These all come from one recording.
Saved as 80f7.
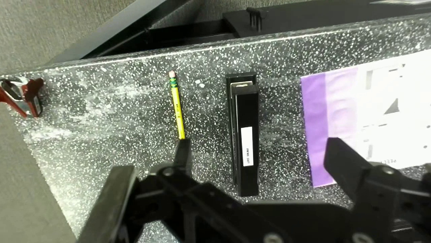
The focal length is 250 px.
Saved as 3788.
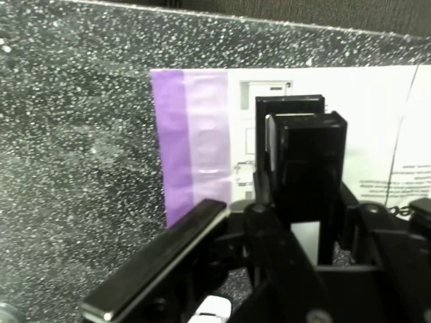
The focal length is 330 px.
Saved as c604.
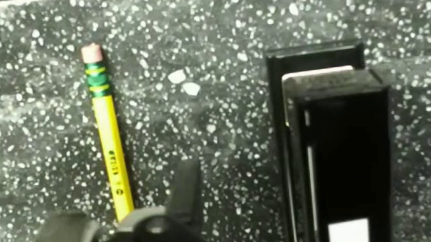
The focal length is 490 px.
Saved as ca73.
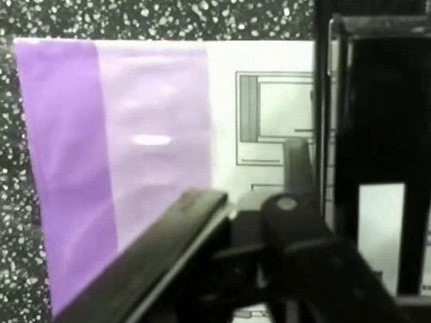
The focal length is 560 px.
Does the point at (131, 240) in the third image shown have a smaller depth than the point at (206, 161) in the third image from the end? yep
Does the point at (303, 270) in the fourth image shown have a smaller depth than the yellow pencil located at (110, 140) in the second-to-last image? yep
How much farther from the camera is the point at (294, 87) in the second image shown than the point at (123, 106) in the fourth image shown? 7.6 centimeters
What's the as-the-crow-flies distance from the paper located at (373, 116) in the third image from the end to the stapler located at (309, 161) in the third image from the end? roughly 18.2 centimeters
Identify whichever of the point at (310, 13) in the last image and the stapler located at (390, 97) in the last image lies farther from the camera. the point at (310, 13) in the last image
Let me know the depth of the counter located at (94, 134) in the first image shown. roughly 33.9 centimeters
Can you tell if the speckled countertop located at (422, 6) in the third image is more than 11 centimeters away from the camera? yep
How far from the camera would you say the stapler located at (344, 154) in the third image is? roughly 15.3 centimeters
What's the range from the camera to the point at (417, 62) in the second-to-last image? roughly 18.7 centimeters
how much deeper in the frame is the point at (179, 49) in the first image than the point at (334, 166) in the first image roughly 15.1 centimeters
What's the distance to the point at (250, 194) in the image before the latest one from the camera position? roughly 20.6 centimeters
